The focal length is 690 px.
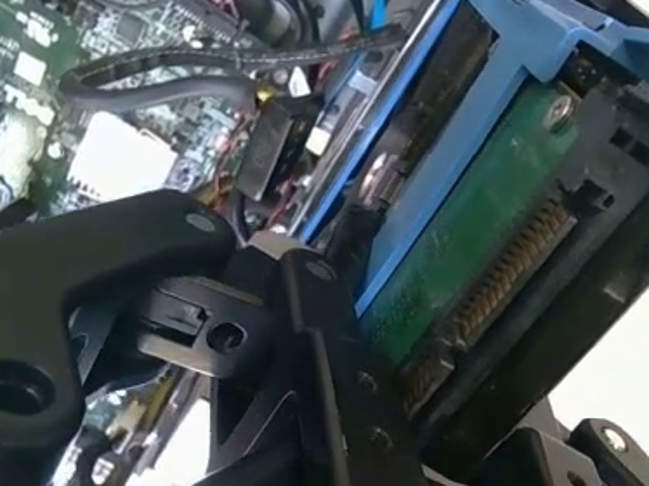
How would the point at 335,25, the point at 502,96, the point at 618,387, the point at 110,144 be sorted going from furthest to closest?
the point at 618,387 → the point at 110,144 → the point at 335,25 → the point at 502,96

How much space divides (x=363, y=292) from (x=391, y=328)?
0.014m

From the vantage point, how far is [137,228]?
0.103 meters

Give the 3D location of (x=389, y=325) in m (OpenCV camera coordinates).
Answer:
(0.011, 0.014, 0.117)

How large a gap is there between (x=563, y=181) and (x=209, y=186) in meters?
0.236

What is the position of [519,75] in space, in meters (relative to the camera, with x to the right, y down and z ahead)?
(0.032, -0.027, 0.112)

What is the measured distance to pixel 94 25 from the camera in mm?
340

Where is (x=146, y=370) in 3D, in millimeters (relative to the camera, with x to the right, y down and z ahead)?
(-27, 20, 106)

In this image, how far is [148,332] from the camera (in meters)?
0.105

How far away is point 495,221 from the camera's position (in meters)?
0.103

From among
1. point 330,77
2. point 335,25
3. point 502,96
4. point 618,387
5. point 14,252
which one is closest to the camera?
point 14,252

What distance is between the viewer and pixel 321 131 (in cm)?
28.1

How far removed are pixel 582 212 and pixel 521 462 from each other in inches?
1.49

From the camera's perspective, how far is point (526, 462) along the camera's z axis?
9.7 cm

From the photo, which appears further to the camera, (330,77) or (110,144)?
(110,144)

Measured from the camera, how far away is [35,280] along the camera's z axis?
0.276 ft

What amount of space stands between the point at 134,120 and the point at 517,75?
0.915 ft

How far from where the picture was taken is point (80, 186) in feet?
1.227

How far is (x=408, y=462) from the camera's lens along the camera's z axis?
0.080 m

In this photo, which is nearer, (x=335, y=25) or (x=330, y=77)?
(x=330, y=77)

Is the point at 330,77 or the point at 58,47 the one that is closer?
the point at 330,77

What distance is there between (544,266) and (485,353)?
1.6 cm

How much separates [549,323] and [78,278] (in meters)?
0.064
